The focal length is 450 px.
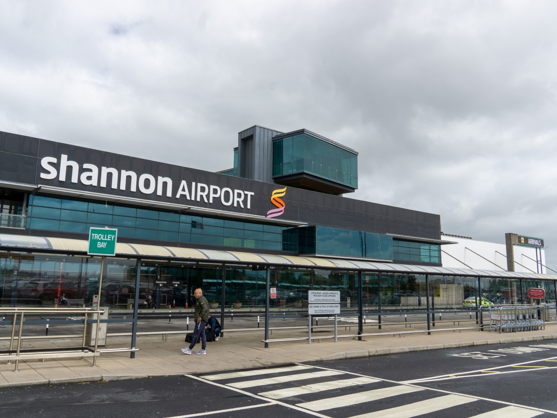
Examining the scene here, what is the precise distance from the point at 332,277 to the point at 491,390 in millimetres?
10212

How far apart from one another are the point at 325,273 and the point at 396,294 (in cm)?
567

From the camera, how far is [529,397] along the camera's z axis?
8.42 meters

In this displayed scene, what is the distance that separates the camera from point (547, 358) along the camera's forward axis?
45.7 feet

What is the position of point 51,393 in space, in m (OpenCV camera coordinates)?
(-3.95, 3.22, 7.79)

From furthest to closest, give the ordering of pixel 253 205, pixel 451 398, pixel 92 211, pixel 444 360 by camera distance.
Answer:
pixel 253 205, pixel 92 211, pixel 444 360, pixel 451 398

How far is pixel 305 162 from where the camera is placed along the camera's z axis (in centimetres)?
3670

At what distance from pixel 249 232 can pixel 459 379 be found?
22.1 meters

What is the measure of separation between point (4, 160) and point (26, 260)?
1012 cm

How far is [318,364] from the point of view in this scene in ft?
39.1

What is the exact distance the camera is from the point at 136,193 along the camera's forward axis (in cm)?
2515

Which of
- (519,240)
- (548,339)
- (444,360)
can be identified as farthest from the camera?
(519,240)

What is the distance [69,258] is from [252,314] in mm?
8796

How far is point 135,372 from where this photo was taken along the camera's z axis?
379 inches

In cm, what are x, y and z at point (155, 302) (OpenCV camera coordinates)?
(-534, 404, 1943)

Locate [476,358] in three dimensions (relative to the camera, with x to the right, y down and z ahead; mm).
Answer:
(5865, 4427, 13584)

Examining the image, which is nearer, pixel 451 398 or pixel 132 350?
pixel 451 398

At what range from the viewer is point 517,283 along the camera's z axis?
89.4ft

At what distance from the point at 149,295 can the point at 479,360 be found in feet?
41.7

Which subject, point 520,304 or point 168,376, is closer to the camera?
point 168,376

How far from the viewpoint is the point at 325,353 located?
521 inches

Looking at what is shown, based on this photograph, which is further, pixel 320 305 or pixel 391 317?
pixel 391 317

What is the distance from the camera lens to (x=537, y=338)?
1941 centimetres
